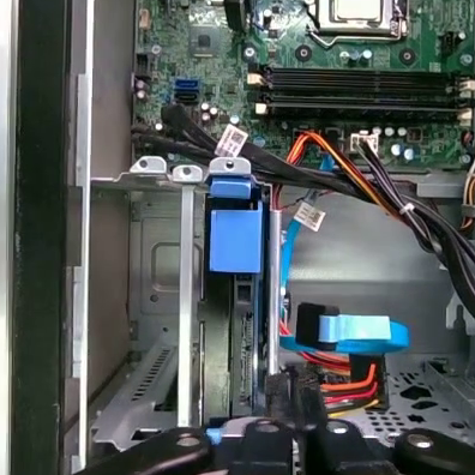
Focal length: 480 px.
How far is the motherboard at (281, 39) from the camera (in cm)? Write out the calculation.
Actual size ≈ 24.2 cm
Endpoints: (137, 36), (474, 43)
Size in pixels = √((474 − 137)² + (43 − 36)²) = 337 px
Depth = focal length × actual size ÷ size in pixels = 480 × 24.2 ÷ 337 = 34.5 cm
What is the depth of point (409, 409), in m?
0.283
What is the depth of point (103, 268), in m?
0.282
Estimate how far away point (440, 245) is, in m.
0.278
